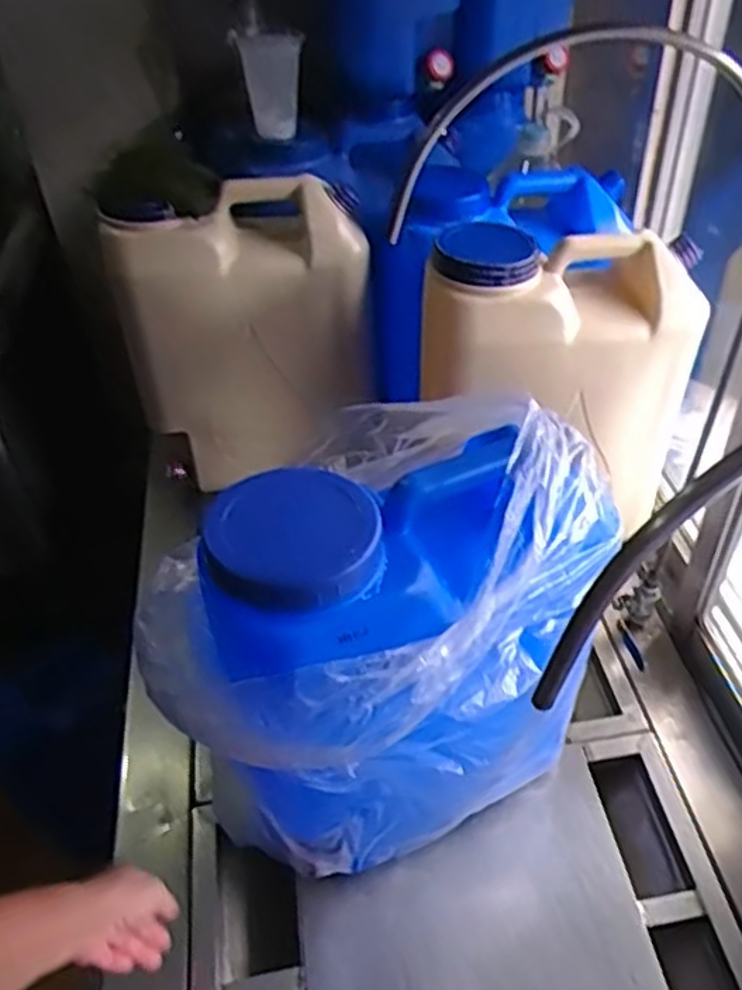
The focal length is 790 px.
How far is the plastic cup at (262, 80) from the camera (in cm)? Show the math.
Opposite edges: (270, 31), (263, 141)
Physical size ≈ 14.9 cm
Size in pixels = √((270 − 263)² + (141 − 31)²) = 110 px
Depth = focal length × physical size ÷ size in pixels = 790 × 14.9 ÷ 110 = 107.0 cm
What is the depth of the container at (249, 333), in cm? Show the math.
Opposite edges: (225, 181), (303, 460)
Physical size ≈ 39.5 cm
Size in pixels = √((303 − 225)² + (460 − 181)²) = 290 px
Depth = focal length × physical size ÷ size in pixels = 790 × 39.5 ÷ 290 = 107.6 cm
